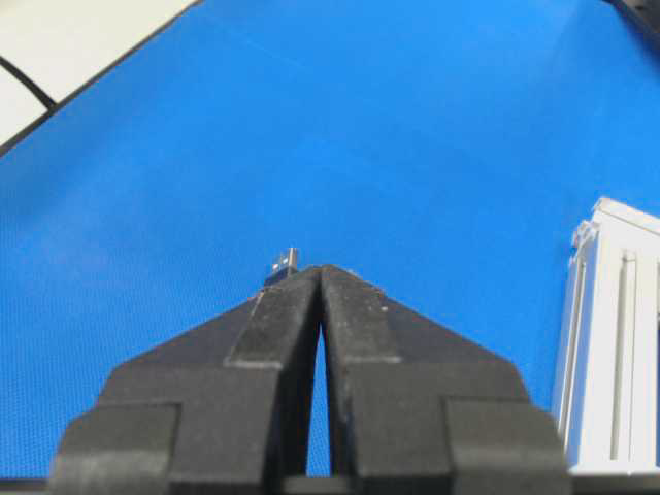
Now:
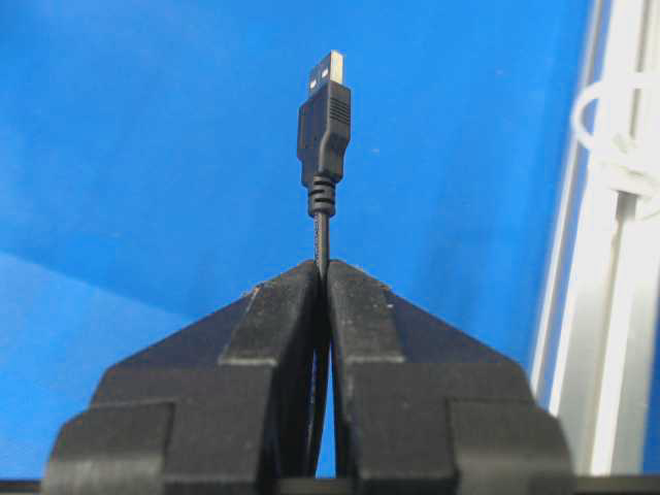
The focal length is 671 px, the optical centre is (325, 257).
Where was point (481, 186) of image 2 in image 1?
out of view
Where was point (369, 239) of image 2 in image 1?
out of view
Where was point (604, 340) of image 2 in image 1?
out of view
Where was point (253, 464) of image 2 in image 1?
on the gripper
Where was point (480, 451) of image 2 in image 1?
on the gripper
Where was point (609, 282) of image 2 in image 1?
out of view
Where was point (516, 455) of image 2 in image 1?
on the gripper
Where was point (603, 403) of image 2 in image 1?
out of view
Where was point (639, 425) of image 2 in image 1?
out of view
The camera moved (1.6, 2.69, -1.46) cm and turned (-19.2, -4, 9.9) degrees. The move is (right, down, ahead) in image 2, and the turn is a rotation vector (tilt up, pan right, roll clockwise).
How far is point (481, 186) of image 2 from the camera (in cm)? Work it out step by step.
In image 1: out of view, so can't triangulate
Estimated depth ≈ 24.3 cm
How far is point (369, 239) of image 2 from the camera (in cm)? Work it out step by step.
In image 1: out of view, so can't triangulate
Estimated depth ≈ 23.4 cm
